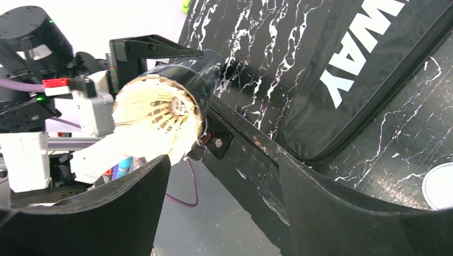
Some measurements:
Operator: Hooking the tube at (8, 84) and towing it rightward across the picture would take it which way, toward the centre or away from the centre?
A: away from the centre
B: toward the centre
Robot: B
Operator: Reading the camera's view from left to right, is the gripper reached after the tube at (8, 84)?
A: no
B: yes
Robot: B
